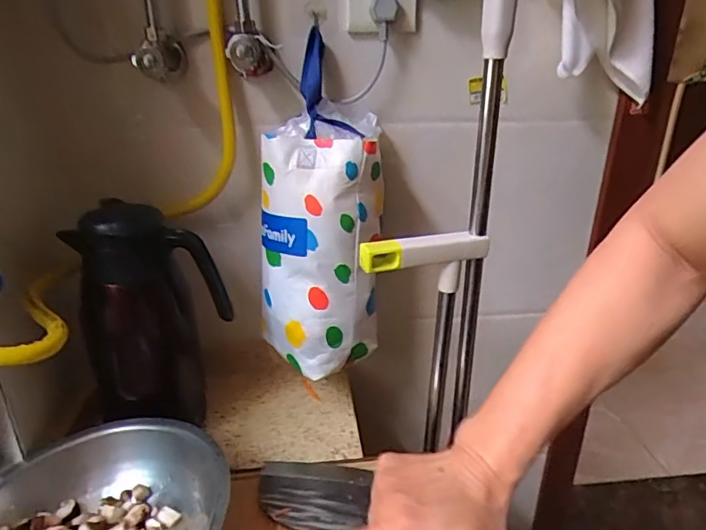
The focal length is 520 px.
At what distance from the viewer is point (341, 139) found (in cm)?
57.3

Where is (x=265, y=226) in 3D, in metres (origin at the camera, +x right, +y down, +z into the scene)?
(-0.102, -0.045, 0.607)

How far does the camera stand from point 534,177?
724mm

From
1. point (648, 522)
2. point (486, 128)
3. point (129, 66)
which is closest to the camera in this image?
point (486, 128)

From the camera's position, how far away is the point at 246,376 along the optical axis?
751 mm

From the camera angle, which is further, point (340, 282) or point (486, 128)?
point (340, 282)

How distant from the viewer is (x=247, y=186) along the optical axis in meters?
0.71

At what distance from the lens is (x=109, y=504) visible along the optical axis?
53.1 cm

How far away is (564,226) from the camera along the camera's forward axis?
771mm

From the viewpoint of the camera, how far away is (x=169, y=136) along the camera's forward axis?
66.6 centimetres

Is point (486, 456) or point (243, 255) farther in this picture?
point (243, 255)

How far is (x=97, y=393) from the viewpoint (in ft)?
2.00

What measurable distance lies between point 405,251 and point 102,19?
0.50m

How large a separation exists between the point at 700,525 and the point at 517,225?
1.20 metres

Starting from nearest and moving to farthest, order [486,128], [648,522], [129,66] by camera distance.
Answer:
1. [486,128]
2. [129,66]
3. [648,522]

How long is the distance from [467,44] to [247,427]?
0.56 metres

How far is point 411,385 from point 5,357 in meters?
0.58

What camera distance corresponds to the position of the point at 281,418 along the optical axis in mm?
686

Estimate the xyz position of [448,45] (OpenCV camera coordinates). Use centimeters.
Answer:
(11.7, -26.8, 63.3)

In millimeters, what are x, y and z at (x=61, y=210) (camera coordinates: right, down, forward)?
(-400, -74, 709)

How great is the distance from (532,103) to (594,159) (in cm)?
13.9

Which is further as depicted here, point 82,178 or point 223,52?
point 82,178

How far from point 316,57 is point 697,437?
1.78 meters
